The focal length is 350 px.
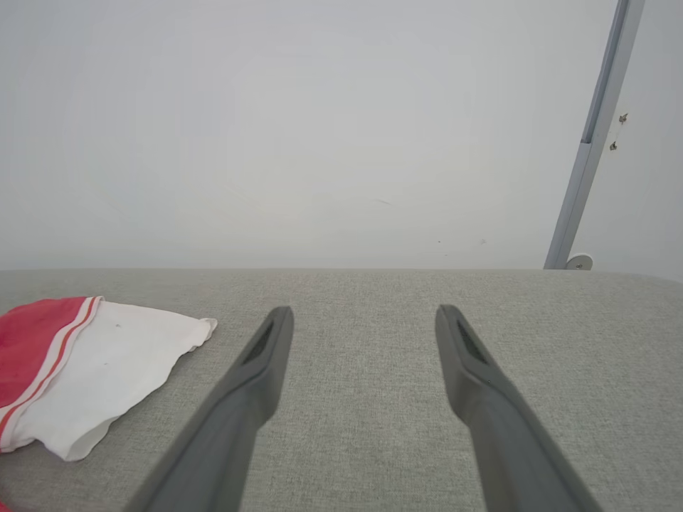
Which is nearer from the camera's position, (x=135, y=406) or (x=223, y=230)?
(x=135, y=406)

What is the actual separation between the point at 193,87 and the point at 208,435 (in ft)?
1.555

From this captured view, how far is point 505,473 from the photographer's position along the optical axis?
60 mm

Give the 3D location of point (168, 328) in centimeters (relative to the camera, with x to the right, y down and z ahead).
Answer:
(-14.8, 6.3, 30.9)

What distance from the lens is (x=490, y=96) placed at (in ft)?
1.406

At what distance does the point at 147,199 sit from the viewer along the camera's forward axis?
20.85 inches

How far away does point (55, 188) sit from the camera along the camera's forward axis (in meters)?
0.532

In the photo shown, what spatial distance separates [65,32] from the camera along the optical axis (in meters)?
0.421

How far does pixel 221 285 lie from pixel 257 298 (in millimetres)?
53

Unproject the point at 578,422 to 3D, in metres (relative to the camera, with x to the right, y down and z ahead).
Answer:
(0.149, 0.105, 0.214)

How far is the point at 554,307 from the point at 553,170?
24.2 centimetres

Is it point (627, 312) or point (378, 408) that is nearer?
point (378, 408)

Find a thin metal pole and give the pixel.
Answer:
(588,142)

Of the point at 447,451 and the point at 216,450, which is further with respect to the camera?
the point at 447,451

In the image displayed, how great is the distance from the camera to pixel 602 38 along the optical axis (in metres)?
0.385

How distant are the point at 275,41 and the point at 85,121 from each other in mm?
281

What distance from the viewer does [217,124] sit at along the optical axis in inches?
18.40

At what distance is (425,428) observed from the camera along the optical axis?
0.217 meters
